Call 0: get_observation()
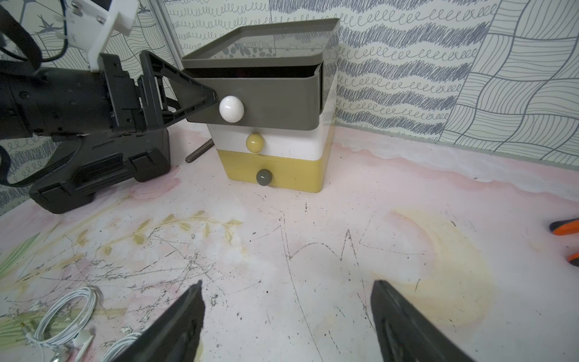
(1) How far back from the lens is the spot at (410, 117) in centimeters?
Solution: around 46.1 cm
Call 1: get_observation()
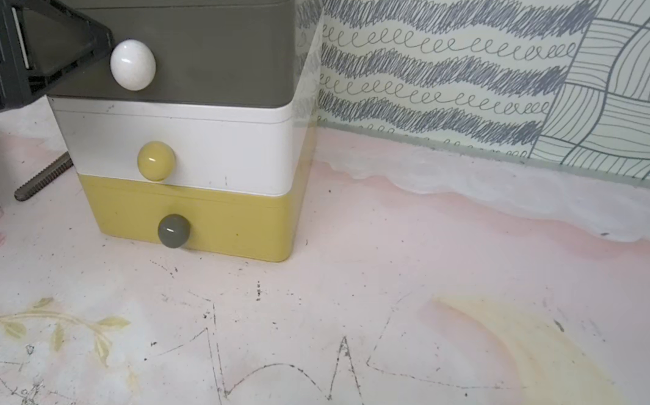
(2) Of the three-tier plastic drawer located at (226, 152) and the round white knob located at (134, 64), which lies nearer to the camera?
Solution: the round white knob
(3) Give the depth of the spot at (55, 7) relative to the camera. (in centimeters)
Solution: around 20.8 cm
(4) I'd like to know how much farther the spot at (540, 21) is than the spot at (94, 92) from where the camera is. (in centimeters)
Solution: around 18.2 cm
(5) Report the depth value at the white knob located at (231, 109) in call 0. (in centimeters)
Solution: around 26.3 cm
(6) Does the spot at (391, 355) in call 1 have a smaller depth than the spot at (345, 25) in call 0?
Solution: yes
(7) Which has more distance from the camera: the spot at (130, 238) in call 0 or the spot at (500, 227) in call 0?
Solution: the spot at (130, 238) in call 0
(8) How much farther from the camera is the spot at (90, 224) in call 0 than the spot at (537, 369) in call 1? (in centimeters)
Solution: 6.1 cm
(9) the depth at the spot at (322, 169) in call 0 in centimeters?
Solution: around 34.9 cm
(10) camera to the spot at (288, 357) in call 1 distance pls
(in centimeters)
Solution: around 30.6 cm
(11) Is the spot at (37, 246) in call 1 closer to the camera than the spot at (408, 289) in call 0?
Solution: no
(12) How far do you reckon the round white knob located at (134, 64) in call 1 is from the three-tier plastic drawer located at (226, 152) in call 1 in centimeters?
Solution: around 8.8 cm
